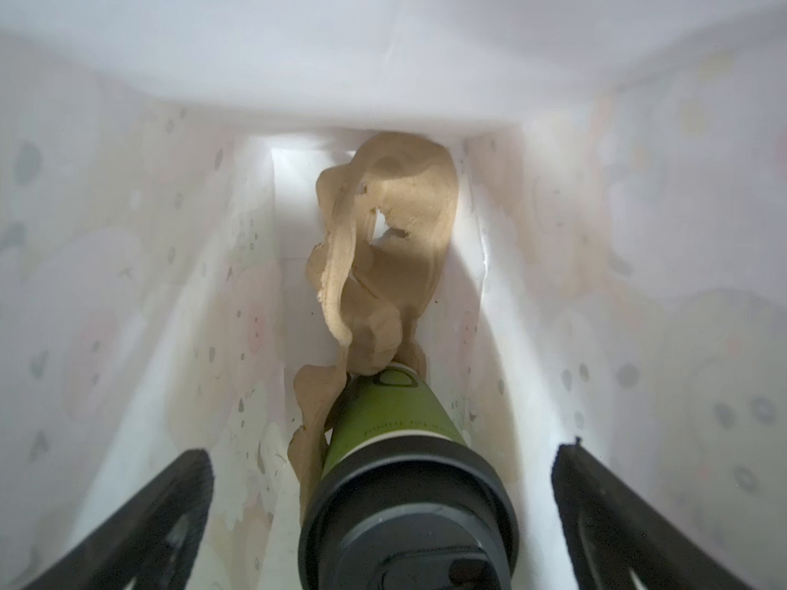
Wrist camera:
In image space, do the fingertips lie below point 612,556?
Nope
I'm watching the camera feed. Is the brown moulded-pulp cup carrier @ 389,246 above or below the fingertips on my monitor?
Above
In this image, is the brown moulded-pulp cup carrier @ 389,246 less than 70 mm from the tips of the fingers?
Nope
